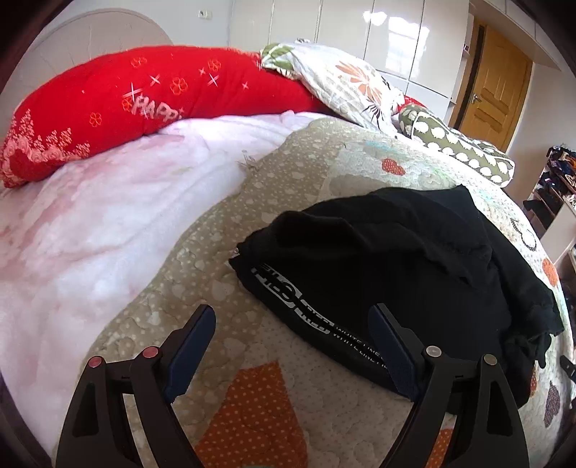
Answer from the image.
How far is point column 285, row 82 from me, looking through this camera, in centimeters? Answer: It's roughly 51.7 cm from the lens.
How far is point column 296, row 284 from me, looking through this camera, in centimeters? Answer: It's roughly 18.2 cm from the lens.
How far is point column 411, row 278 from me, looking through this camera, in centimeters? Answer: It's roughly 19.4 cm from the lens.
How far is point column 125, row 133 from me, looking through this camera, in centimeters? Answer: It's roughly 39.3 cm from the lens.
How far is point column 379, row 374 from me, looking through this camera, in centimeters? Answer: It's roughly 13.7 cm from the lens.
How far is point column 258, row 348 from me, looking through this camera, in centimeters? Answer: It's roughly 15.4 cm from the lens.
